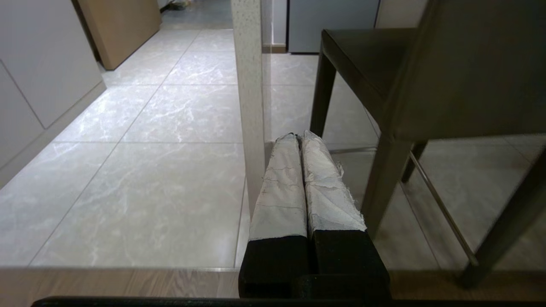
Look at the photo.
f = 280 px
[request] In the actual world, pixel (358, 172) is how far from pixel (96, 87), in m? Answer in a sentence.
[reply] distance from pixel (358, 172) to pixel (96, 87) is roughly 1.56 m
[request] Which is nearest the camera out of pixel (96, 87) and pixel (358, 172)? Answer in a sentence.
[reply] Comparing pixel (96, 87) with pixel (358, 172), the nearer to the camera is pixel (358, 172).
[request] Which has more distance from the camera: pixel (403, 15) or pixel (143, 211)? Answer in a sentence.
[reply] Given pixel (143, 211) and pixel (403, 15), the farther one from the lens is pixel (403, 15).
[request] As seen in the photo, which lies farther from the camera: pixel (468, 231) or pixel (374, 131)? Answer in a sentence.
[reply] Between pixel (468, 231) and pixel (374, 131), the object deeper in the scene is pixel (374, 131).
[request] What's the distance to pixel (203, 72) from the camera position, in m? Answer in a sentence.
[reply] From the viewpoint of this photo, pixel (203, 72) is 1.93 m away.
